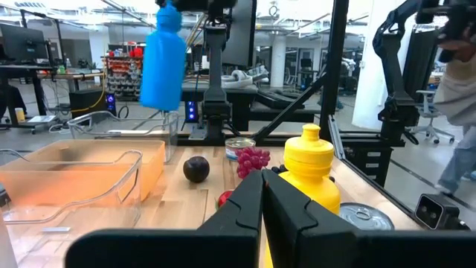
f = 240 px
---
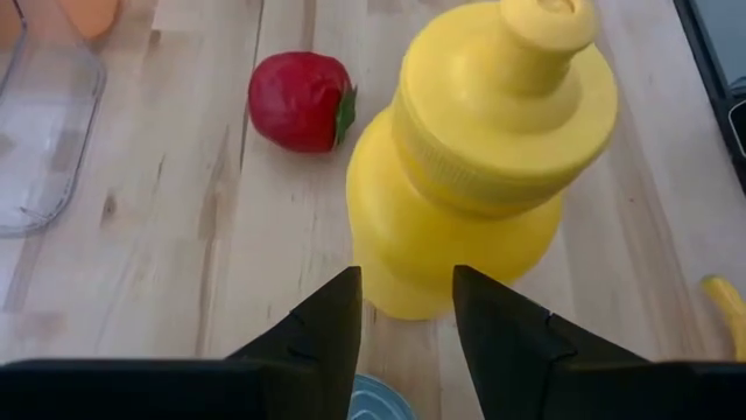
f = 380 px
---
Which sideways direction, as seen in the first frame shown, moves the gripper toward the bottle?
left
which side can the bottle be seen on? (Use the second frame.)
right
